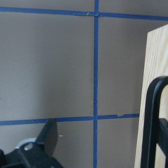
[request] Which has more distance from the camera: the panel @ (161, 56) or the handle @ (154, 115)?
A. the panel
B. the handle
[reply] A
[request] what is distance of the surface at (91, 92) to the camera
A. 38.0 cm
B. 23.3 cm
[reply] A
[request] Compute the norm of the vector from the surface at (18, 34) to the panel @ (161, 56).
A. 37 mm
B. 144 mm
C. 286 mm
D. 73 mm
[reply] C
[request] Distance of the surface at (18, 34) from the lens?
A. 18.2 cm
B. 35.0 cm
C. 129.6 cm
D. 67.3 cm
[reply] B
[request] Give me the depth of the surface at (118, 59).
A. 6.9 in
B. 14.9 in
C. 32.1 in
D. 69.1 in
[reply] B
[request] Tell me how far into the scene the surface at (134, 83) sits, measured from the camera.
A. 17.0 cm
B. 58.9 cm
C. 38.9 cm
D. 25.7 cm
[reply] C
